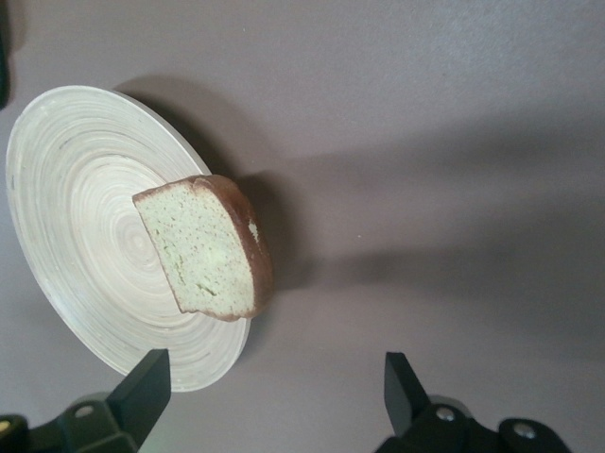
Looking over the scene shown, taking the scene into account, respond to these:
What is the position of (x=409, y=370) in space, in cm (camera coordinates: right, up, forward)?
(3.8, -5.1, 13.1)

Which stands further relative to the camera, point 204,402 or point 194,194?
point 204,402

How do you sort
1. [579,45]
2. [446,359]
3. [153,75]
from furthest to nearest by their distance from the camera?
[153,75], [446,359], [579,45]

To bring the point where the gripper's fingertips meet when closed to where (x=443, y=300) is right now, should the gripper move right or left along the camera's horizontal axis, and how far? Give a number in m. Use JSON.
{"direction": "right", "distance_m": 0.111}

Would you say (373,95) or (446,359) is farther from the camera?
(446,359)

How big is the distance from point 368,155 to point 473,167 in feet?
0.220

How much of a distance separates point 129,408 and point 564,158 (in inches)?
9.49

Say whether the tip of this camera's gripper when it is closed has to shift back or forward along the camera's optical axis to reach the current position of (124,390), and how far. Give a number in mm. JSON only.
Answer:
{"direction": "back", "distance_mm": 46}

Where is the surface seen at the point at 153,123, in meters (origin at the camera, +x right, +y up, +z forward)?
(-0.112, 0.077, 0.269)

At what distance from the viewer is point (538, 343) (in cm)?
24.4

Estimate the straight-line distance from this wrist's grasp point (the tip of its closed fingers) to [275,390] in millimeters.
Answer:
234

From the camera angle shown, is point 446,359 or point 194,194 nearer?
point 194,194

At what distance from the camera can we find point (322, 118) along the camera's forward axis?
256 millimetres

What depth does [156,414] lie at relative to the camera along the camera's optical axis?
0.451ft

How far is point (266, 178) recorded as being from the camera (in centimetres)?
29.4

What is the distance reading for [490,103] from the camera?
0.690ft

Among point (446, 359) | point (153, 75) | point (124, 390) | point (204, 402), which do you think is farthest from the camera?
point (204, 402)

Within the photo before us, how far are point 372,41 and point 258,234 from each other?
0.463 feet

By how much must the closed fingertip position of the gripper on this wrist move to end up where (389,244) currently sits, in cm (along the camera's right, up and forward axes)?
(7.3, 4.7, 10.2)

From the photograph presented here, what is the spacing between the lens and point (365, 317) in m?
0.296

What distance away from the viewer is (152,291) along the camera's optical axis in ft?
1.254

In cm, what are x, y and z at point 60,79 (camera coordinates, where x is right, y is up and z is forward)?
(-24.1, 14.6, 35.6)

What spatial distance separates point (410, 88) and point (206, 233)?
0.165 meters

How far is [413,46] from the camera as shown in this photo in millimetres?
218

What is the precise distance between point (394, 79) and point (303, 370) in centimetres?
26.3

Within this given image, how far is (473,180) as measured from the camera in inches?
8.99

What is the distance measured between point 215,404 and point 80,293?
0.660 feet
